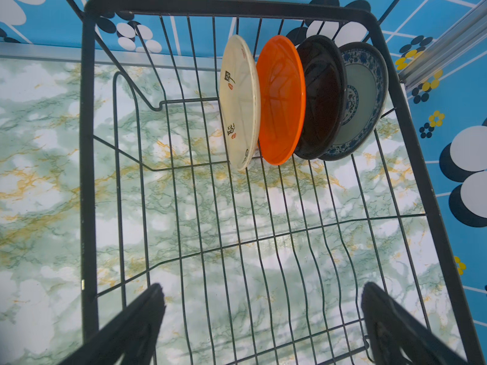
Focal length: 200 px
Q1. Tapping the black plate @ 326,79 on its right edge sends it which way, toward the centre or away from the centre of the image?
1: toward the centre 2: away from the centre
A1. 1

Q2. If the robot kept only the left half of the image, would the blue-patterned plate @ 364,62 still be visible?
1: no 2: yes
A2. 1

